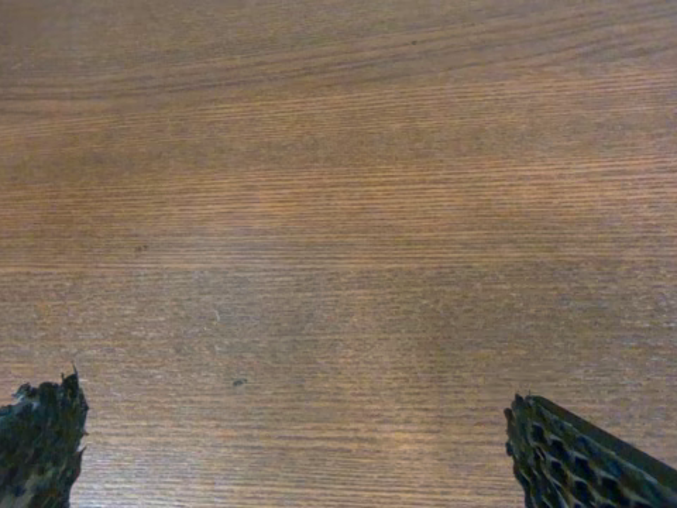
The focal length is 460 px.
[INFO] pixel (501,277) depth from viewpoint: 187 millimetres
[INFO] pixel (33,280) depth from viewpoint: 214 millimetres
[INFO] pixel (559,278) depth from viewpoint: 184 millimetres
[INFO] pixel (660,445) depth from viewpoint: 158 millimetres
